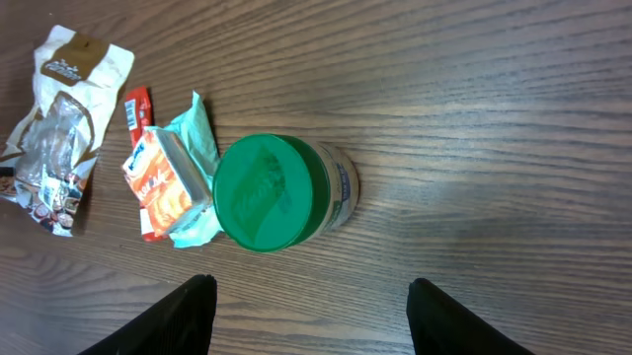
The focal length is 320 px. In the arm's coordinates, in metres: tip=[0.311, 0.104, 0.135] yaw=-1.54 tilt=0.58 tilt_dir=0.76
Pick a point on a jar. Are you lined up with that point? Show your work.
Jar: at (286, 185)
Where the gripper would land: (394, 224)
Offset right in the image ≈ -0.042 m
Offset up in the image ≈ 0.028 m
Image right, in the arm's axes = (cos(yaw), sin(yaw)) = (cos(-1.54), sin(-1.54)) = (0.031, -1.000)
Image up, in the arm's axes = (-sin(yaw), cos(yaw)) = (1.000, 0.031)
Move = offset right × image right + offset up × image up = -0.042 × (0.031, -1.000) + 0.028 × (1.000, 0.031) = (0.027, 0.043) m
Target = tip + move = (0.311, 0.104) + (0.027, 0.043) = (0.338, 0.147) m
Distance to move = √(0.027² + 0.043²) = 0.051 m
Lined up (within 0.02 m)? 0.051 ≥ 0.02, so no
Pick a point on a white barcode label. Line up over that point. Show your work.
White barcode label: at (130, 104)
Where the gripper would land: (394, 224)
Offset right in the image ≈ -0.271 m
Offset up in the image ≈ 0.105 m
Image right, in the arm's axes = (cos(yaw), sin(yaw)) = (cos(-1.54), sin(-1.54)) = (0.031, -1.000)
Image up, in the arm's axes = (-sin(yaw), cos(yaw)) = (1.000, 0.031)
Move = offset right × image right + offset up × image up = -0.271 × (0.031, -1.000) + 0.105 × (1.000, 0.031) = (0.097, 0.274) m
Target = tip + move = (0.311, 0.104) + (0.097, 0.274) = (0.408, 0.378) m
Distance to move = √(0.097² + 0.274²) = 0.291 m
Lined up already (within 0.02 m)? 0.291 ≥ 0.02, so no
